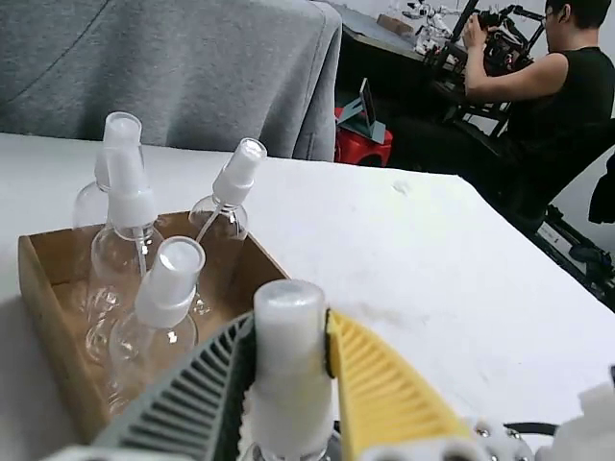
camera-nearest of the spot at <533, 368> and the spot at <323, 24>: the spot at <533, 368>
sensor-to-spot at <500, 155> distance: 1.44 meters
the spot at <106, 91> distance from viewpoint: 0.43 meters
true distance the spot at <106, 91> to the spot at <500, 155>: 1.32 meters
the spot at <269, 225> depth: 0.45 meters
